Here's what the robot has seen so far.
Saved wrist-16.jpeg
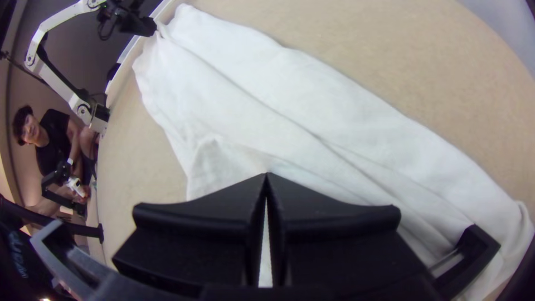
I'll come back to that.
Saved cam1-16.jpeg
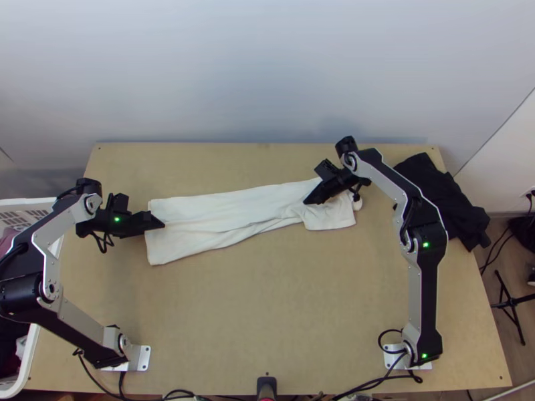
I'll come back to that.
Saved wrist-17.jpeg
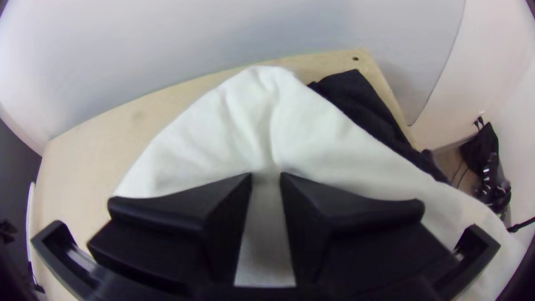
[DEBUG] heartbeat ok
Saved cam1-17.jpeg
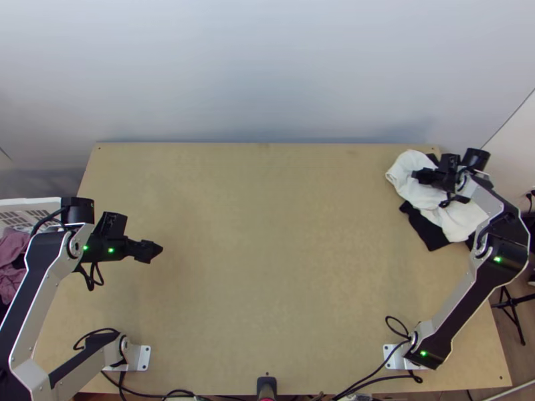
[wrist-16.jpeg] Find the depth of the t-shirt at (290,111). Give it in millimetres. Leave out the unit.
132
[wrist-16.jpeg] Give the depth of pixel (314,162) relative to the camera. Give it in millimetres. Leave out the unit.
110
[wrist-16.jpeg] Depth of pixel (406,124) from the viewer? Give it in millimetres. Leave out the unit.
94
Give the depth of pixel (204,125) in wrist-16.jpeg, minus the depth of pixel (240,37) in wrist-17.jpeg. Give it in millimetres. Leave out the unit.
-90
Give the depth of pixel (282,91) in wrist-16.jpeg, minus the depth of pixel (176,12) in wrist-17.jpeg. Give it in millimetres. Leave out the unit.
-69
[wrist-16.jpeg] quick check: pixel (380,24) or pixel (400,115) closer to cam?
pixel (400,115)
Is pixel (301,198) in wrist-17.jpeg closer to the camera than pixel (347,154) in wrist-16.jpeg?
Yes.
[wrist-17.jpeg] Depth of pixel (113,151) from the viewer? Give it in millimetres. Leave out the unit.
196
